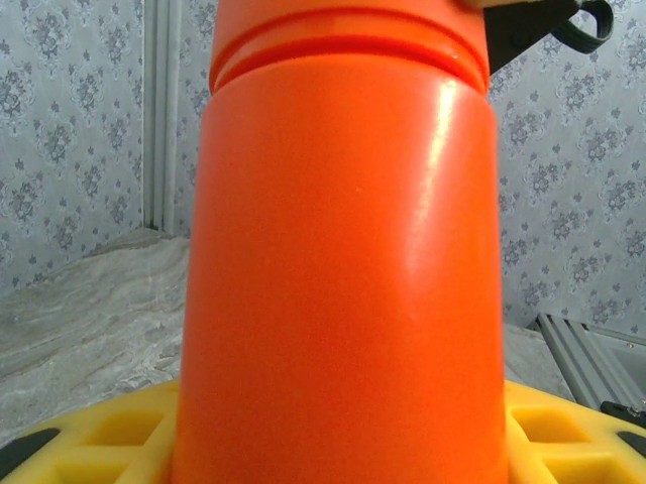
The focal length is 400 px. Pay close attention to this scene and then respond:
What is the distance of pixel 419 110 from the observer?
0.165ft

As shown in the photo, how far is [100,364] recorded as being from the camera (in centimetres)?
40.4

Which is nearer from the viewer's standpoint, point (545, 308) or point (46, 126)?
point (46, 126)

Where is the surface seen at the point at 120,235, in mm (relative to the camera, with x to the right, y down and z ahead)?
(-365, -13, 694)

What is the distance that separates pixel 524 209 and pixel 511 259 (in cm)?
9.0

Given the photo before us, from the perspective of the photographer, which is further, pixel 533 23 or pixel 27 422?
pixel 27 422

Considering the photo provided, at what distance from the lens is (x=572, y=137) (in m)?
0.587

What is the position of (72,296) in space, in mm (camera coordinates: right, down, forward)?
(-322, 68, 494)

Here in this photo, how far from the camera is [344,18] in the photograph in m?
0.052

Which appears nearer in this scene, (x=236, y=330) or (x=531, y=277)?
(x=236, y=330)

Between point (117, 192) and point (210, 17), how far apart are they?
0.323 m

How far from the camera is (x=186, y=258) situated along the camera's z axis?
636 mm

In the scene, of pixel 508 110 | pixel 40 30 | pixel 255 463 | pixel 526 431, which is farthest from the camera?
pixel 508 110

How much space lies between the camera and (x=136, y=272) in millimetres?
572

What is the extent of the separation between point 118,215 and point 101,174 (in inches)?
3.41

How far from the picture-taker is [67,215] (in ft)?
1.851

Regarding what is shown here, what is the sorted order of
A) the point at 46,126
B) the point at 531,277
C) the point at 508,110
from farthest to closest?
the point at 531,277 → the point at 508,110 → the point at 46,126

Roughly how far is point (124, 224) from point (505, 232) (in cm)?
65.7

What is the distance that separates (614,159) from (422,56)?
2.233 feet

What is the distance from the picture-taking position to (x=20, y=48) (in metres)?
0.443

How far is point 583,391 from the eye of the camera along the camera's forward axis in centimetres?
51.4

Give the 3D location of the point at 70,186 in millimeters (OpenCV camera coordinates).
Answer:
(-367, -81, 558)

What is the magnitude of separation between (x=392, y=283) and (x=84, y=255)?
687 mm
